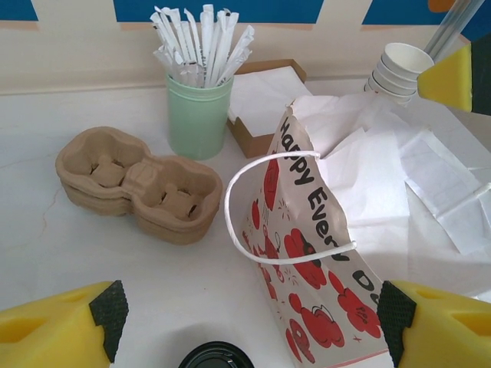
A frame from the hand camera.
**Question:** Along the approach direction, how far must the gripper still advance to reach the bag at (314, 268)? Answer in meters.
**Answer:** ~0.132 metres.

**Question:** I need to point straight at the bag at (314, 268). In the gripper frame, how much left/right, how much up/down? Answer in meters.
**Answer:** 0.056 metres to the right, then 0.105 metres down.

